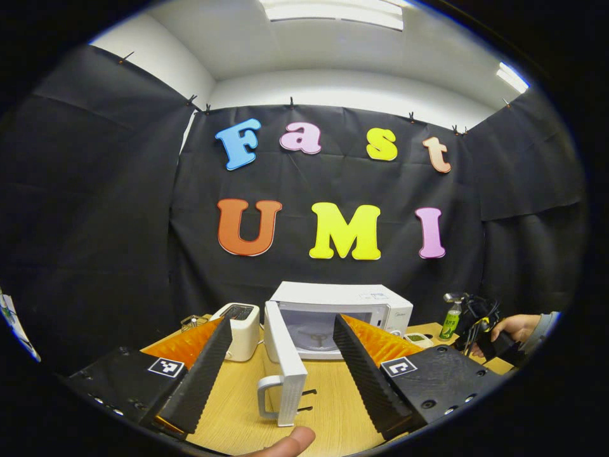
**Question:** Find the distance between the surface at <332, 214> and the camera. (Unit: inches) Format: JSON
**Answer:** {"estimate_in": 36.6}

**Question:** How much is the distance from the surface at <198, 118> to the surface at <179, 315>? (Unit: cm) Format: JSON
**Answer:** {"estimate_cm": 136.8}

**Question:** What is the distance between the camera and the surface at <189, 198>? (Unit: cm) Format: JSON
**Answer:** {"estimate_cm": 93.2}

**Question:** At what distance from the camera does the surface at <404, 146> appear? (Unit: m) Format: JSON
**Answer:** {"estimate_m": 0.993}

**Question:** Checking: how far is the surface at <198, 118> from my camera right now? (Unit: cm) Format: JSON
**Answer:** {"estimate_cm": 99.3}

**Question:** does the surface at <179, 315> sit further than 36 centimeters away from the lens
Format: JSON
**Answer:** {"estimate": true}

